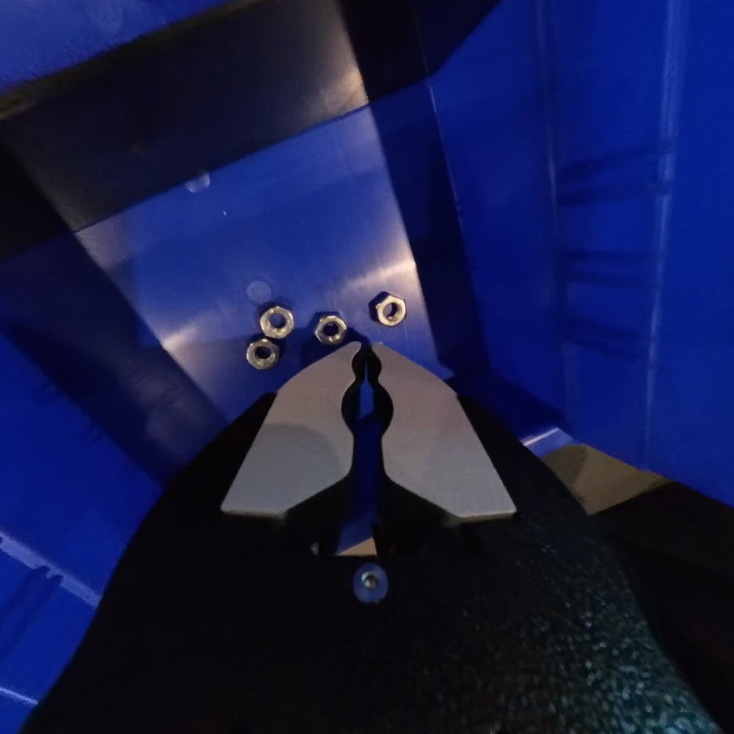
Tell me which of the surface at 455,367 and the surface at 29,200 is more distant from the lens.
surface at 455,367
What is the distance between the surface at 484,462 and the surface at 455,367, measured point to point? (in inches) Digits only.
3.7
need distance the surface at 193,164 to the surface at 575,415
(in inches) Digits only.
6.7
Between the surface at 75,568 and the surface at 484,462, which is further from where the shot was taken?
surface at 75,568
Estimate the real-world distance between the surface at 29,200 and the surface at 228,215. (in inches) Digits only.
2.4
